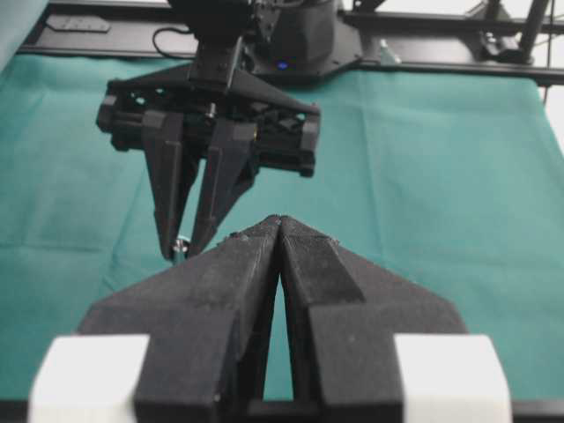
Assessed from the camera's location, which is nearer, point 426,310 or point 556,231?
point 426,310

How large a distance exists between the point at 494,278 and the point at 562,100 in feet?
1.261

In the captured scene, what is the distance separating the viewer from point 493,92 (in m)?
0.712

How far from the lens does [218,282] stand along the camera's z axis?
7.3 cm

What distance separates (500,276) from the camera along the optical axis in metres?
0.475

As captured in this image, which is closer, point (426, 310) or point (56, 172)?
point (426, 310)

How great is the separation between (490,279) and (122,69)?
0.513m

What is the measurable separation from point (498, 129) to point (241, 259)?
63.3 centimetres

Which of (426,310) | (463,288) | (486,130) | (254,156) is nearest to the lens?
(426,310)

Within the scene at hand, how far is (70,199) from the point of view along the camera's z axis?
1.731 ft

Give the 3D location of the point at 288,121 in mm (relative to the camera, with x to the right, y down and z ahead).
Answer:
(10, -52, 338)

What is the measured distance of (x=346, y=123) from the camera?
0.646 meters

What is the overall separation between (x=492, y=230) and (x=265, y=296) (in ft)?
1.533

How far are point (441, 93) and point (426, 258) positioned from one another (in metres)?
0.300

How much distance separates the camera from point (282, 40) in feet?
2.334

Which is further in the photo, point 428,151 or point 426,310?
point 428,151

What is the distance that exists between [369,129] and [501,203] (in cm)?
16.9

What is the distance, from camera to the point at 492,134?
0.639m

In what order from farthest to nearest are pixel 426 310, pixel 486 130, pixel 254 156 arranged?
1. pixel 486 130
2. pixel 254 156
3. pixel 426 310

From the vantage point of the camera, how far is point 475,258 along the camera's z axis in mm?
489

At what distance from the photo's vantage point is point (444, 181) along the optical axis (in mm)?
568

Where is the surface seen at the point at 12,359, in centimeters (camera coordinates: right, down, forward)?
(-18.5, 10.8, 39.9)

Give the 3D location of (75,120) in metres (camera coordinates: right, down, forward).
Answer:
(-0.219, -0.098, 0.624)
